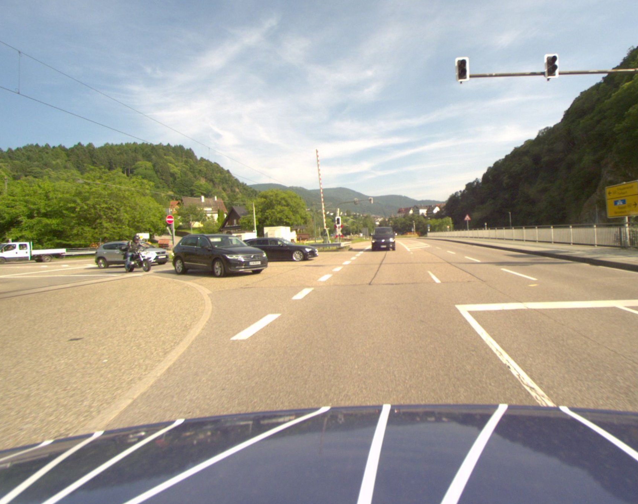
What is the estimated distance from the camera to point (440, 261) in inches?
779

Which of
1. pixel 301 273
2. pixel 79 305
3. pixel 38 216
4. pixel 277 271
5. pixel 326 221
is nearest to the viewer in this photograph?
pixel 79 305

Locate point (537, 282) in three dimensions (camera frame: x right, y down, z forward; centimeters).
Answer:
(705, 102, 999)

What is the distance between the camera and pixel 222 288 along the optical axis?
38.8 ft

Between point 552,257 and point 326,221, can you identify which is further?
point 326,221

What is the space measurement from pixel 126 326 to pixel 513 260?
56.7 ft

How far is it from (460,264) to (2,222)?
6023cm

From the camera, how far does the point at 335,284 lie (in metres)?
11.2

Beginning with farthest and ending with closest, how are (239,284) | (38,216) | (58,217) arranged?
1. (58,217)
2. (38,216)
3. (239,284)

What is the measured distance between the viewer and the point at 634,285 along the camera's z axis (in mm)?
8333

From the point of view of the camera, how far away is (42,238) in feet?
175

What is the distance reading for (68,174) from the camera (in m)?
51.1

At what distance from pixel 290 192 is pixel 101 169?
3287 centimetres

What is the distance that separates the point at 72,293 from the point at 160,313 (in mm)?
5578

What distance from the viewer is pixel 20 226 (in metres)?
53.9

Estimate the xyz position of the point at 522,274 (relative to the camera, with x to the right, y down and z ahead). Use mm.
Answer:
(7863, 885, 11994)

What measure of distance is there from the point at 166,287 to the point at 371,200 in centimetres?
3687

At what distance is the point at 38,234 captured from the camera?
52.4 metres

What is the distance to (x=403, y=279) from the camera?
42.2ft

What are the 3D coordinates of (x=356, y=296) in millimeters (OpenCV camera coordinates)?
(1062, 1138, 8916)

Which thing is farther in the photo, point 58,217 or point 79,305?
point 58,217

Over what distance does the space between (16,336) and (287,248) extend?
1348 centimetres
